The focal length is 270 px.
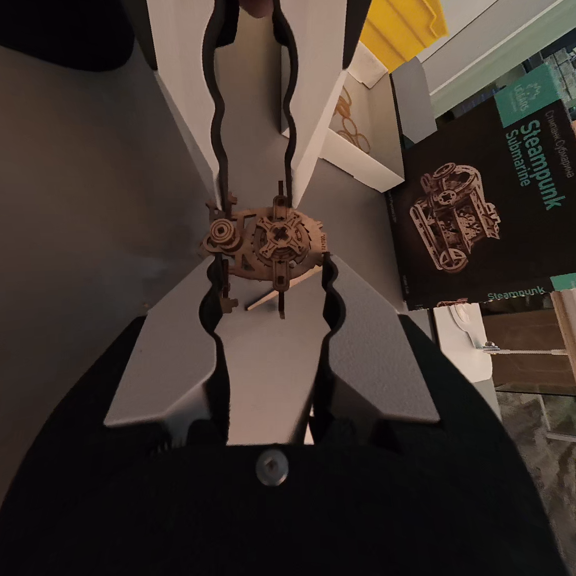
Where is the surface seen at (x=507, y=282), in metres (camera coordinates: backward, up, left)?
(-0.262, 0.007, -0.202)

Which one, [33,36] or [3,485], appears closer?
[3,485]

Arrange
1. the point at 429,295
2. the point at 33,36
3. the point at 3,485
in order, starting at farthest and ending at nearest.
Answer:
the point at 429,295 > the point at 33,36 > the point at 3,485

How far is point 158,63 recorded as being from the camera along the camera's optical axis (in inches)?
3.97

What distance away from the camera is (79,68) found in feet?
0.517

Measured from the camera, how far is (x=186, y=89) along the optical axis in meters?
0.107

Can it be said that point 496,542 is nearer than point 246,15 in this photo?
Yes

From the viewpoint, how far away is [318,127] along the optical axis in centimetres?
11.9

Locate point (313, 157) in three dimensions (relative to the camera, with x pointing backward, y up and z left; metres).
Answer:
(-0.130, 0.064, -0.012)

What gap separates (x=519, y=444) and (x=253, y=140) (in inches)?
126.74

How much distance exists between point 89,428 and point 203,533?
0.035 metres

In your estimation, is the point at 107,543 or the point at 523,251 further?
the point at 523,251

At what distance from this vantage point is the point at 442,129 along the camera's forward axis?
31.2 cm

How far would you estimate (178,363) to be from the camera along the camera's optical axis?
0.075 meters

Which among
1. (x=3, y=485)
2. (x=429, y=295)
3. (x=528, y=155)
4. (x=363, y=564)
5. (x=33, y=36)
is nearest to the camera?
(x=363, y=564)

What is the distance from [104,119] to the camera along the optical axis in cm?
16.2

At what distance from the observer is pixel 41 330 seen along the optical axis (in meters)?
0.128

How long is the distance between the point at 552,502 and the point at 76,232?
3.926 meters

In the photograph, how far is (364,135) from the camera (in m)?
0.366

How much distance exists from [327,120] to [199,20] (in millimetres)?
60

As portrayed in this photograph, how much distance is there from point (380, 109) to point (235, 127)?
261 mm

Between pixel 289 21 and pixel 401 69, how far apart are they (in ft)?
1.886

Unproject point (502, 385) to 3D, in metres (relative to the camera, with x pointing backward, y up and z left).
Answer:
(-2.248, -0.751, -1.661)
